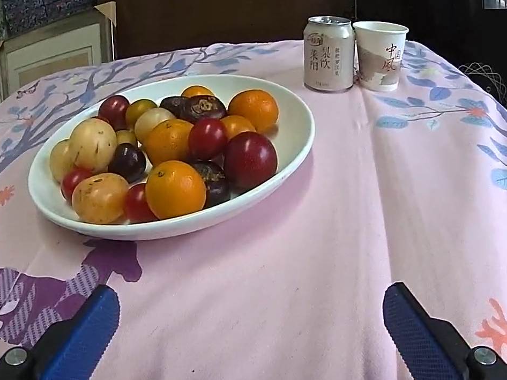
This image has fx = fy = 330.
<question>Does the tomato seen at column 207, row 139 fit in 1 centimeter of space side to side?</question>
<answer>Nope.</answer>
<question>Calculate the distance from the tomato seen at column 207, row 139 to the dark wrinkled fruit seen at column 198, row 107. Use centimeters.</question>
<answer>About 6.2 centimeters.</answer>
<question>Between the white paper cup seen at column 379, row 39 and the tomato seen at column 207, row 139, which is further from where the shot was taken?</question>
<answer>The white paper cup.</answer>
